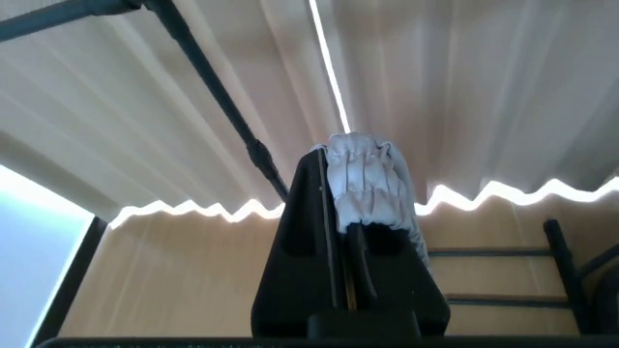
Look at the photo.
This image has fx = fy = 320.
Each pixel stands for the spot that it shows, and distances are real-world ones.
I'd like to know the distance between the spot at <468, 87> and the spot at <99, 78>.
Approximately 934 mm.
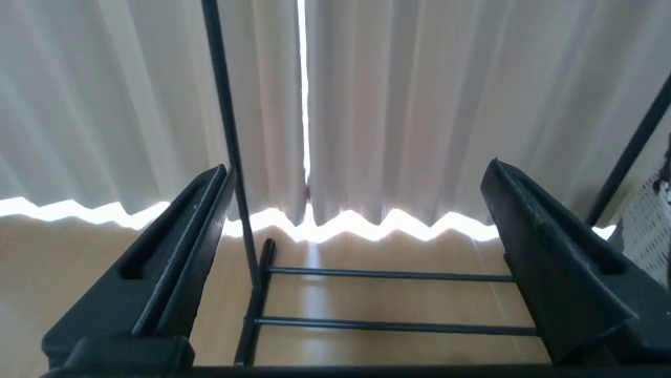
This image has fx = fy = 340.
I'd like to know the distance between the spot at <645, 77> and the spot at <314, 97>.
Approximately 790 mm.
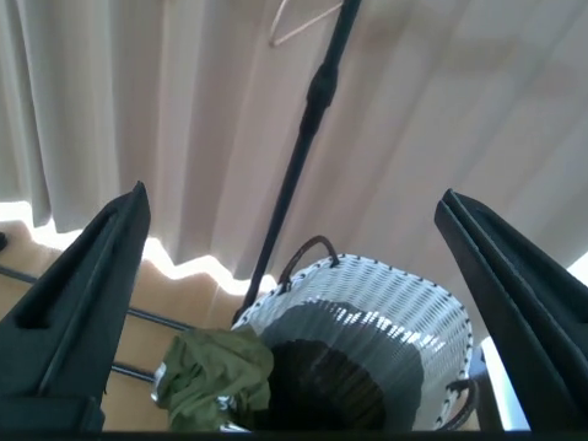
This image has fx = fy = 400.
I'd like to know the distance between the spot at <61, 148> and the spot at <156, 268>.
Approximately 395 mm.
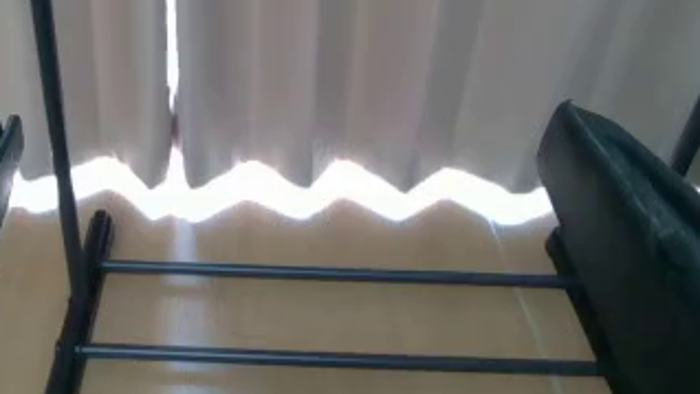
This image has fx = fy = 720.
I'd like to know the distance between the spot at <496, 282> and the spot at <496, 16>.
Approximately 390 mm.
